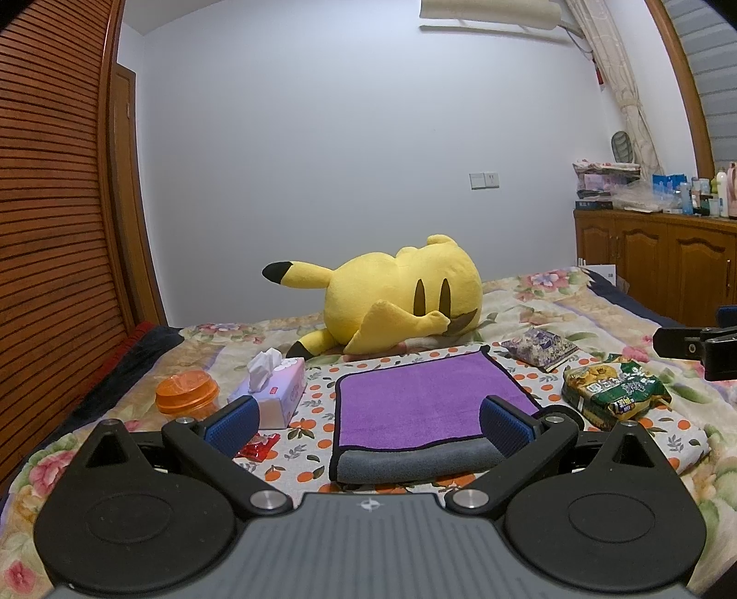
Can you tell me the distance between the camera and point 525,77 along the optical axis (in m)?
1.548

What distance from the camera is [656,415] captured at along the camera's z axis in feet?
1.123

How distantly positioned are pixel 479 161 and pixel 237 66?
4.965 feet

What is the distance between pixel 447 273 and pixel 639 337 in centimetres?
49.5

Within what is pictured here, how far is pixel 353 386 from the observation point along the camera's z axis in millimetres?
596

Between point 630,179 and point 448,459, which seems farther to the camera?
point 630,179

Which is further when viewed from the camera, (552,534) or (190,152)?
(190,152)

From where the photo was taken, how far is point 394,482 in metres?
0.355

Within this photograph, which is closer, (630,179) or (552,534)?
(552,534)

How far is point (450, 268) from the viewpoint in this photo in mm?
769

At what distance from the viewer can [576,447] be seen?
84 millimetres

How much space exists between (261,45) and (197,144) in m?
0.706

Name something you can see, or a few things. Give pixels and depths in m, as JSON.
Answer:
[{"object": "towel", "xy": [429, 406], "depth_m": 0.499}, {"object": "pink tissue box", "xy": [277, 392], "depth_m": 0.489}]

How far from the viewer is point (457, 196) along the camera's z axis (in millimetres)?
1757

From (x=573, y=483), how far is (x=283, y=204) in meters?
1.861

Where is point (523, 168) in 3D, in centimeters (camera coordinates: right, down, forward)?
(88.3, -87.2, 171.5)

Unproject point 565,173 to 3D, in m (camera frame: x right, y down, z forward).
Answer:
(1.182, -0.893, 1.716)

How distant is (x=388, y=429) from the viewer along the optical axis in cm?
45.8
